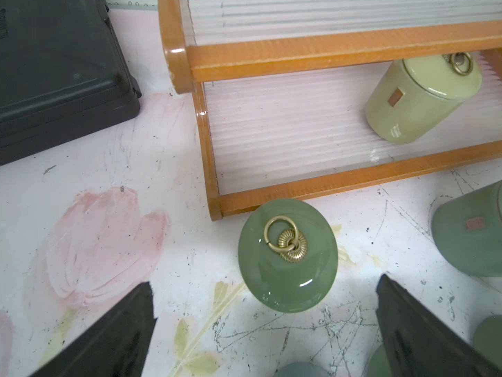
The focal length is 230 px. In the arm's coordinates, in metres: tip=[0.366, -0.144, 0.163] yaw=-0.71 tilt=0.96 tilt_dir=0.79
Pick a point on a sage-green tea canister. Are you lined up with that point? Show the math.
Sage-green tea canister: pixel (286, 252)
Where the gripper would land if lowered vertically: (257, 295)
Offset right in the picture ≈ 0.019 m
Offset up in the picture ≈ 0.024 m
Picture right, in the arm's axes = (cos(yaw), sin(yaw)) = (cos(-0.71), sin(-0.71)) = (0.758, -0.652)
Picture up, in the arm's axes = (-sin(yaw), cos(yaw)) = (0.652, 0.758)
Move = offset right × picture right + offset up × picture up = 0.019 × (0.758, -0.652) + 0.024 × (0.652, 0.758) = (0.030, 0.006) m
Target = tip + move = (0.366, -0.144) + (0.030, 0.006) = (0.396, -0.138) m
Distance to move = √(0.030² + 0.006²) = 0.031 m
Lined up (within 0.02 m)? 0.031 ≥ 0.02, so no
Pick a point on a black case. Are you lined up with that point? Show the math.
Black case: pixel (37, 83)
Where the gripper would land if lowered vertically: (257, 295)
Offset right in the picture ≈ -0.214 m
Offset up in the picture ≈ 0.167 m
Picture right, in the arm's axes = (cos(yaw), sin(yaw)) = (cos(-0.71), sin(-0.71)) = (0.758, -0.652)
Picture up, in the arm's axes = (-sin(yaw), cos(yaw)) = (0.652, 0.758)
Move = offset right × picture right + offset up × picture up = -0.214 × (0.758, -0.652) + 0.167 × (0.652, 0.758) = (-0.053, 0.266) m
Target = tip + move = (0.366, -0.144) + (-0.053, 0.266) = (0.313, 0.122) m
Distance to move = √((-0.053)² + 0.266²) = 0.271 m
Lined up (within 0.02 m)? 0.271 ≥ 0.02, so no
